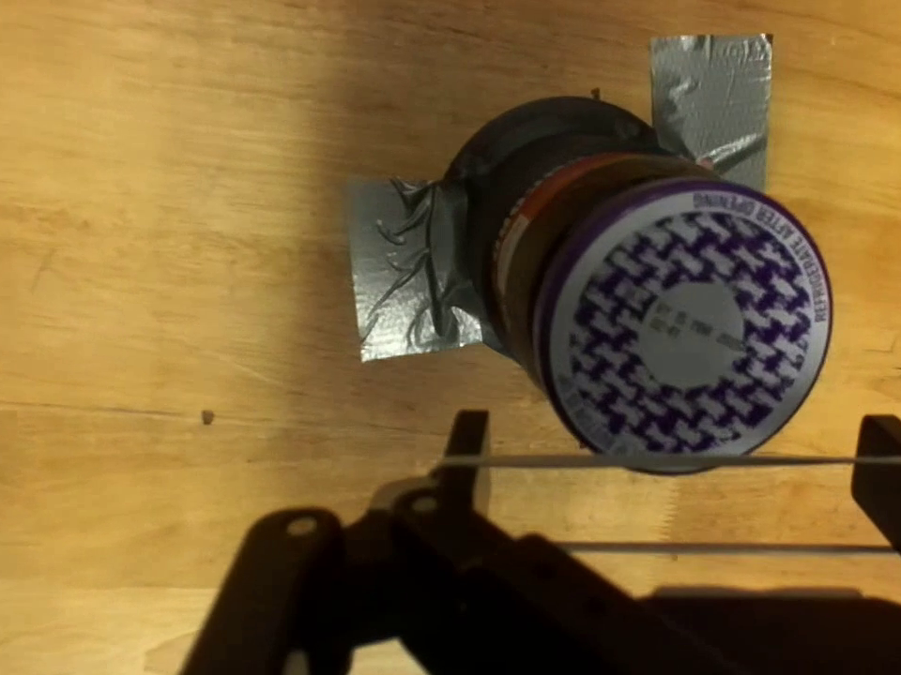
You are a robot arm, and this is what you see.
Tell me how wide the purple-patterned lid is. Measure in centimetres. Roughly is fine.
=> Roughly 6 centimeters
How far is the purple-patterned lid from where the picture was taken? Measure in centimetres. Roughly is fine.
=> Roughly 14 centimeters
